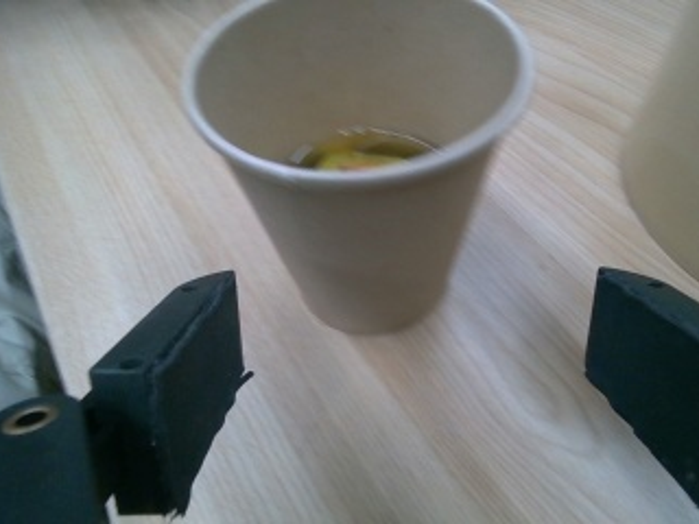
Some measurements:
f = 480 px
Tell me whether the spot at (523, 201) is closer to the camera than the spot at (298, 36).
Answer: No
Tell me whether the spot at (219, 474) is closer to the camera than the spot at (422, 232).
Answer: No
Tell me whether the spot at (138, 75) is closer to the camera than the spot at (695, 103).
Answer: No
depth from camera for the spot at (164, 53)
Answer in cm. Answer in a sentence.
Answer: From the look of it, the spot at (164, 53) is 25.7 centimeters from the camera.
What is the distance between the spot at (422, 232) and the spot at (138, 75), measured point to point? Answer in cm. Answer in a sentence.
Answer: The spot at (422, 232) and the spot at (138, 75) are 20.8 centimeters apart.
